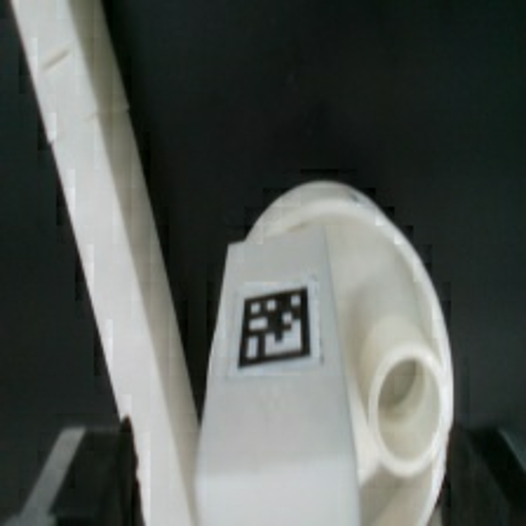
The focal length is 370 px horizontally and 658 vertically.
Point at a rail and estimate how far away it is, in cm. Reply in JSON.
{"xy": [106, 259], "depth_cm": 15.0}
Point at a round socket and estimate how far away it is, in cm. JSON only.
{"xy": [405, 400], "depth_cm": 17.0}
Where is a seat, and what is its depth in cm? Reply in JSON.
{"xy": [318, 282], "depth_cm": 11.4}
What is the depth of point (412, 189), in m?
0.170
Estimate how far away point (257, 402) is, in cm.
8.9
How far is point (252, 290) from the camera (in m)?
0.117
